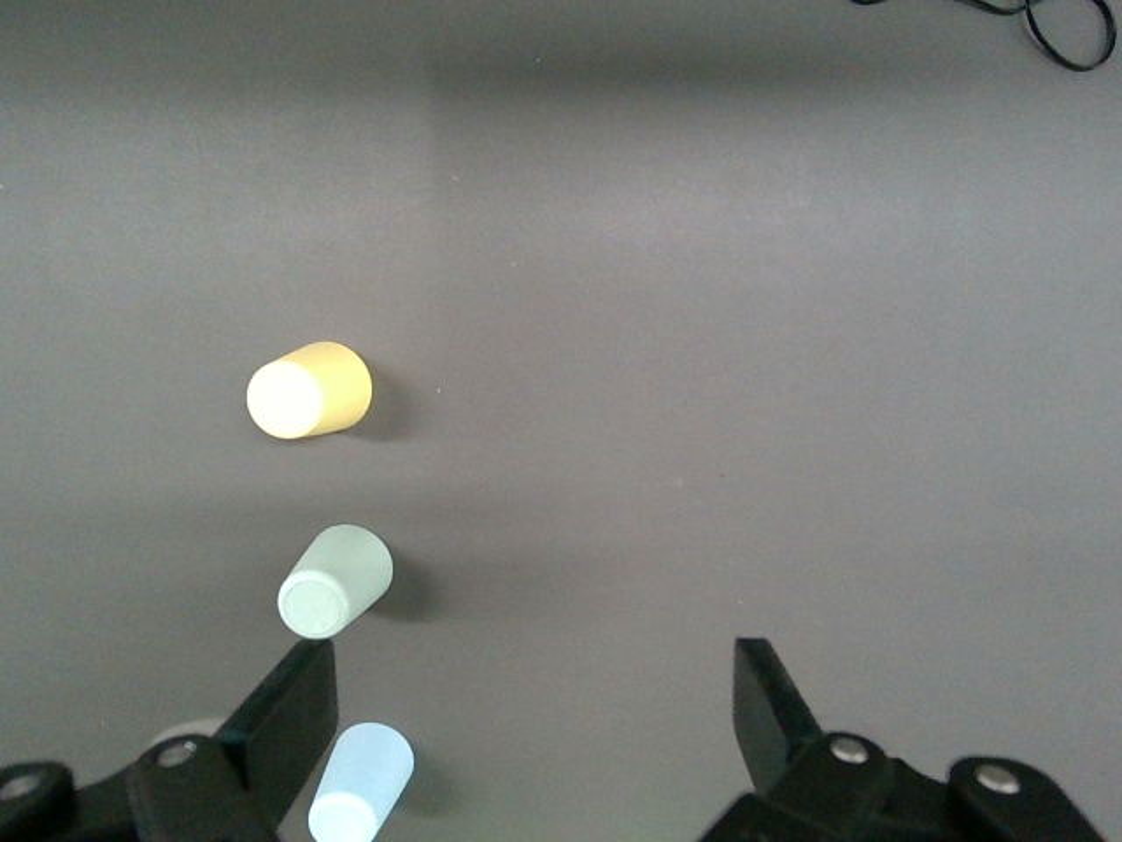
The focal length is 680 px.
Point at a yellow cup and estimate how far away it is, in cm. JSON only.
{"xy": [318, 390], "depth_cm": 49.4}
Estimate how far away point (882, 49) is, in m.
0.514
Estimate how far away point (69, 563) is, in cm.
60.6
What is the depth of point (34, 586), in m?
0.611
